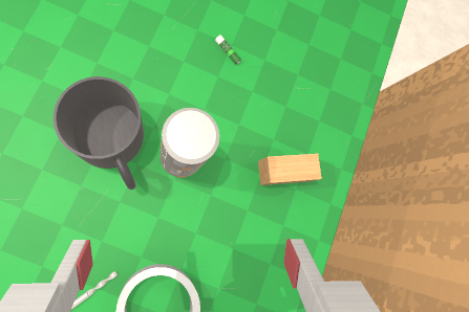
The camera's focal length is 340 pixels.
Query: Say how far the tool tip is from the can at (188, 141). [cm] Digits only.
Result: 16.2
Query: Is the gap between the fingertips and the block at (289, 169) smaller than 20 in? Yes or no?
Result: yes
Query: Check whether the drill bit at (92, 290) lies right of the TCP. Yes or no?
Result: no
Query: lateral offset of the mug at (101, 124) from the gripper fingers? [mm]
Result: 112 to the left
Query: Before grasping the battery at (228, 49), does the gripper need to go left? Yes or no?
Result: no
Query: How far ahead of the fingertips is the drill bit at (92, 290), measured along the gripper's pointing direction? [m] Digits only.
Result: 0.185
